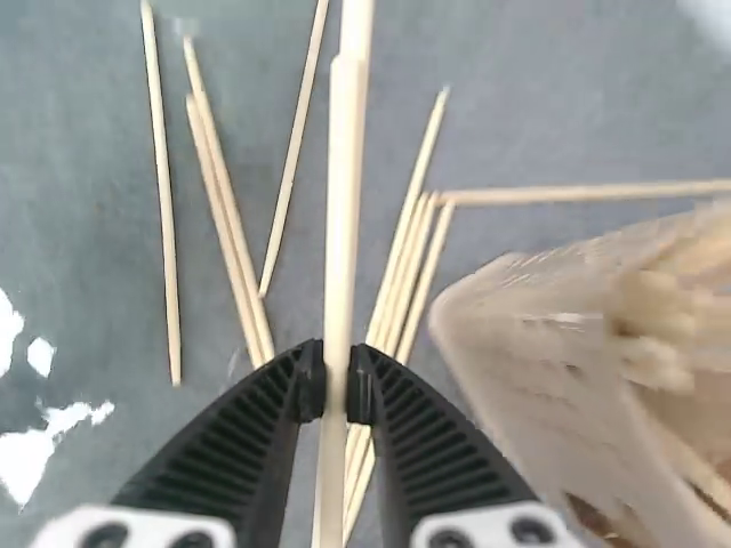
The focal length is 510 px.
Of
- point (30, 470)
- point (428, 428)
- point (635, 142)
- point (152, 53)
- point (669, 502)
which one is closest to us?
point (428, 428)

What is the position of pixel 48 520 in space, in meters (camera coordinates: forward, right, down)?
(0.250, -0.160, 0.120)

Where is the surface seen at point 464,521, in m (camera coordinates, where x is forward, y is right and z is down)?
(0.076, 0.013, 0.036)

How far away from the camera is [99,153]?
0.900 feet

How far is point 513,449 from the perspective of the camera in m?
0.266

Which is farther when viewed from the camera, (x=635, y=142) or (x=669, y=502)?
(x=635, y=142)

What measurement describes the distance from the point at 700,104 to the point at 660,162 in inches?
2.06

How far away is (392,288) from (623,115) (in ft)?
0.618

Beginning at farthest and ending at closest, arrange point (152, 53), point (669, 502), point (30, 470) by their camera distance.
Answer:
point (152, 53) > point (30, 470) > point (669, 502)

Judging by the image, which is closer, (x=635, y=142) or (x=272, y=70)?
(x=272, y=70)

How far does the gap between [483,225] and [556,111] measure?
89 mm

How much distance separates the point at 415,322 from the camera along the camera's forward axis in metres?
0.293

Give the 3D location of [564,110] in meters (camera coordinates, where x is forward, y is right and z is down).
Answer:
(0.324, 0.118, -0.103)

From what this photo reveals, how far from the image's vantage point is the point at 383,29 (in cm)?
30.8

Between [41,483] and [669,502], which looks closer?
[669,502]

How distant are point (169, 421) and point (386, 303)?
0.130 m

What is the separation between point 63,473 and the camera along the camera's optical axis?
25.4 cm

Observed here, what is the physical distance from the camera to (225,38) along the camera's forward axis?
0.291 meters

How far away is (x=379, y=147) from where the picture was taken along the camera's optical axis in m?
0.301

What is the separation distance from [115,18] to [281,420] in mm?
276

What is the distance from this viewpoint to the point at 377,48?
1.006 feet

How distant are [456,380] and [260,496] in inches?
8.72

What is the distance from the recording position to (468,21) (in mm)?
318
